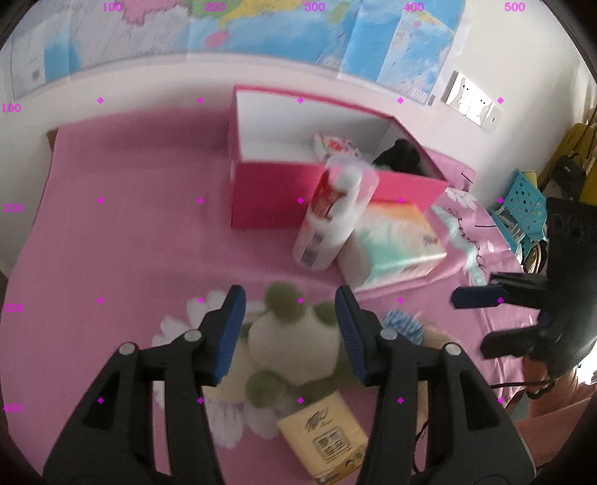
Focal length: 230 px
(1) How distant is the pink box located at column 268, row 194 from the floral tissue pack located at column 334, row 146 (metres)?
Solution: About 0.192 meters.
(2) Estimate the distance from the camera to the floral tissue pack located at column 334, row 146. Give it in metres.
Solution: About 0.344 meters.
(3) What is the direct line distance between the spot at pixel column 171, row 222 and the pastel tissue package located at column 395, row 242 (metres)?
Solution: About 0.237 meters.
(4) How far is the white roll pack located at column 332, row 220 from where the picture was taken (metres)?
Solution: About 0.180 meters.
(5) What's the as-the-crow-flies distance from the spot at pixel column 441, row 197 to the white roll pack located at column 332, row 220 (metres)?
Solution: About 0.388 meters.
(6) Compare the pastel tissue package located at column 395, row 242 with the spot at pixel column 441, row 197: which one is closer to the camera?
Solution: The pastel tissue package located at column 395, row 242.
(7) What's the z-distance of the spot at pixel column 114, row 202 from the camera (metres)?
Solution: About 0.225 meters.
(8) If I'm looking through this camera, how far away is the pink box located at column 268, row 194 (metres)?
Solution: About 0.211 meters.
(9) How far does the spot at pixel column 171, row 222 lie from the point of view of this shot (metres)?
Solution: About 0.230 meters.
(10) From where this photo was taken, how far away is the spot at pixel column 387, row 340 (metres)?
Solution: About 0.072 meters.
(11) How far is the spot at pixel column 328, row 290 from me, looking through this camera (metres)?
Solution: About 0.216 meters.
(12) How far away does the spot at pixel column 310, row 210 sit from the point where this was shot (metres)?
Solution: About 0.193 meters.
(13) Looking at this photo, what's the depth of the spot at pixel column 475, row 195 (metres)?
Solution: About 0.624 meters.
